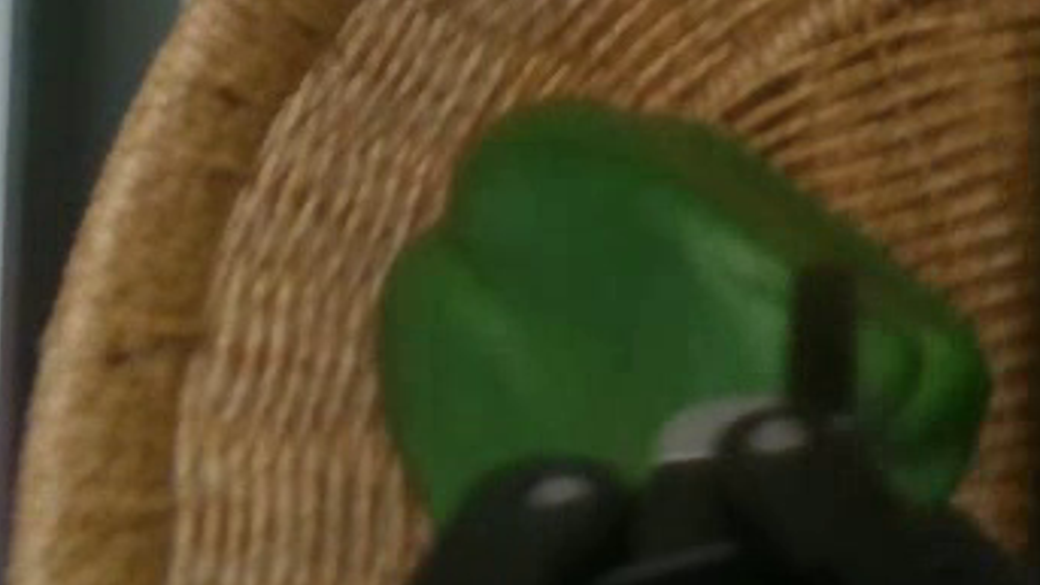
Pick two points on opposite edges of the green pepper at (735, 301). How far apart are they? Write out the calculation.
Actual span ~ 8.1 cm
Edges: (379, 317), (936, 293)
Apparent span = sqrt((936 - 379)**2 + (317 - 293)**2) = 558 px
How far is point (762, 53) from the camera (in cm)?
30.4
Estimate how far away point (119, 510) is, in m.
0.25
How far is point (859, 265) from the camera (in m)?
0.26
